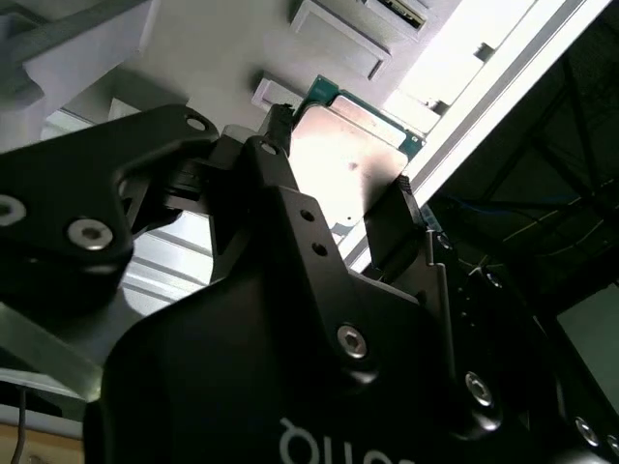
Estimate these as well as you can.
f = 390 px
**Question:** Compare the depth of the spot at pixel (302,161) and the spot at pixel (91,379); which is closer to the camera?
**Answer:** the spot at pixel (91,379)

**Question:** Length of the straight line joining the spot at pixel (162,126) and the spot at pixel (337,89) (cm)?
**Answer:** 6.1 centimetres

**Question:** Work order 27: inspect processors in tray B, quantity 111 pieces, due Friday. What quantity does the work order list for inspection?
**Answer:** 111 pieces

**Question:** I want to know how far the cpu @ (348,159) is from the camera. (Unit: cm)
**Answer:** 14.3 centimetres

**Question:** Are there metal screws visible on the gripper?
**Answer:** Yes, several metal screws can be seen on it.

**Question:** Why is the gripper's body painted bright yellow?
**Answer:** The gripper's body is black, not yellow.

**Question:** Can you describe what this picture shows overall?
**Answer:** A black robotic gripper fills much of the foreground, with its fingers around a flat silver and green part that looks like a computer processor. Behind it is a pale grey surface with raised shapes and a bright, light-coloured edge, and the area to the right is dark.

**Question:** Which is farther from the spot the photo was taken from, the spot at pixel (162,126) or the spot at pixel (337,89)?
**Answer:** the spot at pixel (337,89)

